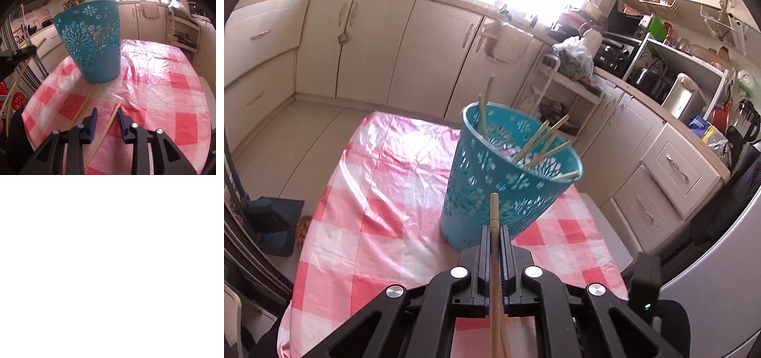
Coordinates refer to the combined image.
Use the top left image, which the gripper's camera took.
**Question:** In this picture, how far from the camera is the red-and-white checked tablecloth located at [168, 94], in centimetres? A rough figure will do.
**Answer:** 13

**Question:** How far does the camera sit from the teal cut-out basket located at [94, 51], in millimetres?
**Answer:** 120

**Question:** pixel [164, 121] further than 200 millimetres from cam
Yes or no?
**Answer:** no

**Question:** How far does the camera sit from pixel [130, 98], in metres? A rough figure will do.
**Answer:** 0.14

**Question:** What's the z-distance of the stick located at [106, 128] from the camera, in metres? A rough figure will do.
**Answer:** 0.11

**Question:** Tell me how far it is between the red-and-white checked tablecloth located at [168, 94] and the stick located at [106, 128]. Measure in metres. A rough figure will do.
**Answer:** 0.13

